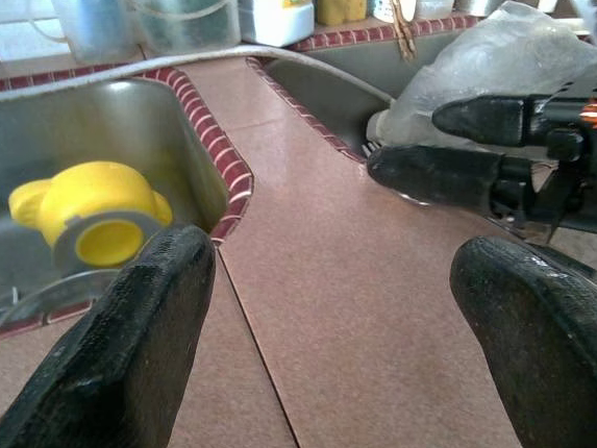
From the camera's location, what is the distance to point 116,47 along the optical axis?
1.425ft

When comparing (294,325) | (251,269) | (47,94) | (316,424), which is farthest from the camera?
(47,94)

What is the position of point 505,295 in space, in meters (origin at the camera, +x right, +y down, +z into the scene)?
(0.041, 0.014, 0.082)

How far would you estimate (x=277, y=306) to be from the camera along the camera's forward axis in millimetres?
175

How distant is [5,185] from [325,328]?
1.414ft

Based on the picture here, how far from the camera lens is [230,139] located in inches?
11.74

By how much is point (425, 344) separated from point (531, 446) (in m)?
0.09

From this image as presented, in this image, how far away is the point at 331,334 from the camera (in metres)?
0.16

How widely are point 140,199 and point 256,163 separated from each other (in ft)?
0.56

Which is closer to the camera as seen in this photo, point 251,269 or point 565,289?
point 565,289

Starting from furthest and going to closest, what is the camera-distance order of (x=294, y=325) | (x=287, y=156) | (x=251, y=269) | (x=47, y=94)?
(x=47, y=94) > (x=287, y=156) > (x=251, y=269) > (x=294, y=325)

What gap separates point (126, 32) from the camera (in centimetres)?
43.6

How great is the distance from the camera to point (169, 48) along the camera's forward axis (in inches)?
16.25

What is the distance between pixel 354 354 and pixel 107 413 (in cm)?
11.3

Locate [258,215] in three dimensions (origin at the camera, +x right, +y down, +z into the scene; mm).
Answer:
(-21, -5, 225)

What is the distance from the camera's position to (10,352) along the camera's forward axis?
0.16m

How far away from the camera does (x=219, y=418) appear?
138mm

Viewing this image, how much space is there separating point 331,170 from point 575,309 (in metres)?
0.20

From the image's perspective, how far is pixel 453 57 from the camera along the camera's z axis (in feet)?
1.71

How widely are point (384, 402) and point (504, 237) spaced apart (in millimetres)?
105

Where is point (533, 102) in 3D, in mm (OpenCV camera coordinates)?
(111, -57, 195)

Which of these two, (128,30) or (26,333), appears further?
(128,30)

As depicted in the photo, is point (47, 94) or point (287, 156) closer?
point (287, 156)
